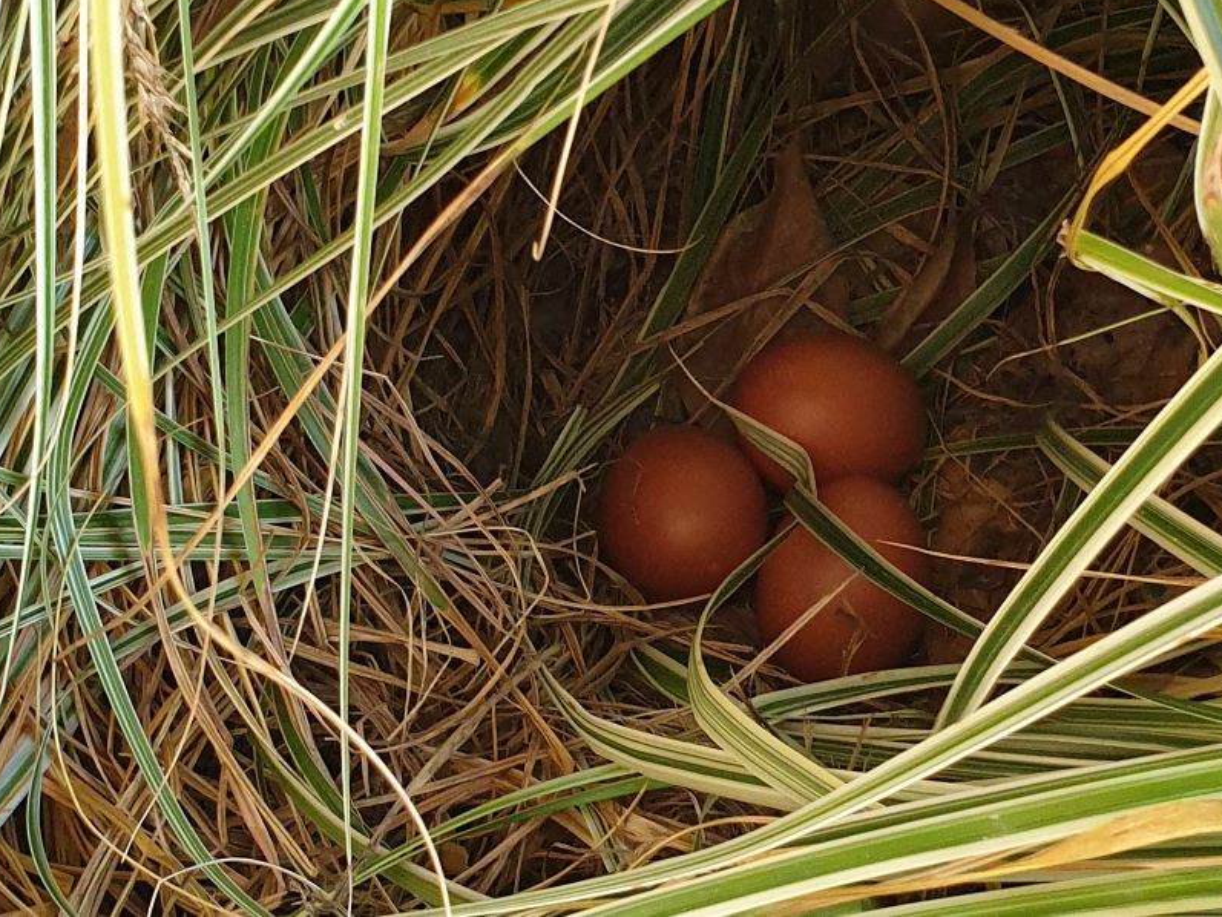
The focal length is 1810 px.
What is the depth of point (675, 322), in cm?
50.6
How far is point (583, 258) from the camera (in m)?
0.504
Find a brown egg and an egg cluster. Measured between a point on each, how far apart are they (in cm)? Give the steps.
Brown egg: at (857, 603), depth ~ 45.1 cm
Egg cluster: at (724, 505), depth ~ 46.9 cm
Offset in the image plane ~ 4.1 cm
Depth offset = 46.9 - 45.1 = 1.8 cm
Total distance = sqrt(offset in the image plane**2 + depth offset**2) = sqrt(4.1**2 + 1.8**2) = 4.5 cm
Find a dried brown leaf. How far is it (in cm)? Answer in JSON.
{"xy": [762, 281], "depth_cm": 51.2}
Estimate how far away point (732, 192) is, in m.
0.504
